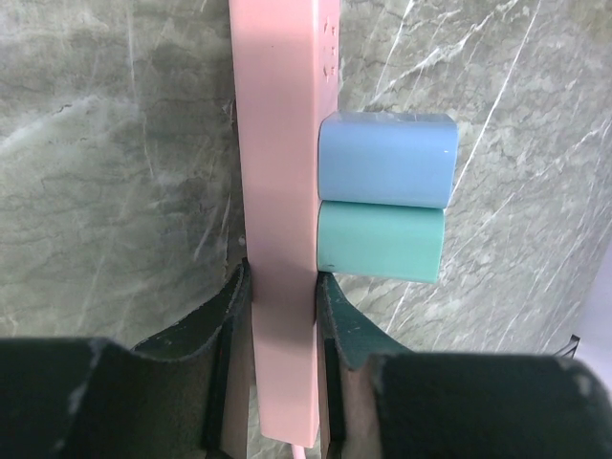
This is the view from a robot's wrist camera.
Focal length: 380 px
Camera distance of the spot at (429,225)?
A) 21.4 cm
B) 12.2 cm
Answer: B
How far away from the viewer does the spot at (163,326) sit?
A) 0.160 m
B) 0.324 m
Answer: A
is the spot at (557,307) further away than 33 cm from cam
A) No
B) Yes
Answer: B
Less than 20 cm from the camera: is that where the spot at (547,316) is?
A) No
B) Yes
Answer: A
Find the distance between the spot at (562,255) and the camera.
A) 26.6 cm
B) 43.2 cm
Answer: B
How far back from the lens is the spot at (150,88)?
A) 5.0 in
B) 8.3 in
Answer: A
